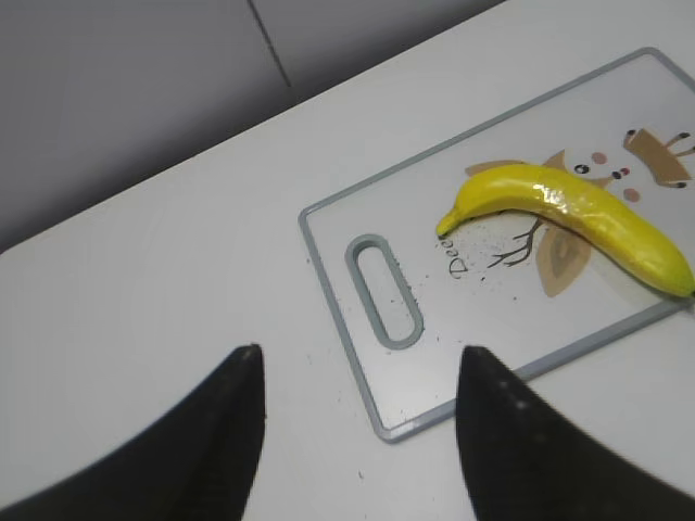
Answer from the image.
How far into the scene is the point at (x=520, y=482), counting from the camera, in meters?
0.079
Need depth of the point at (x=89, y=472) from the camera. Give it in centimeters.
7.2
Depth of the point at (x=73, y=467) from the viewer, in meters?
0.449
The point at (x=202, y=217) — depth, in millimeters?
545
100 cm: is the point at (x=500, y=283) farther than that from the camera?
No.
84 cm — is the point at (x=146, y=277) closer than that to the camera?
Yes.
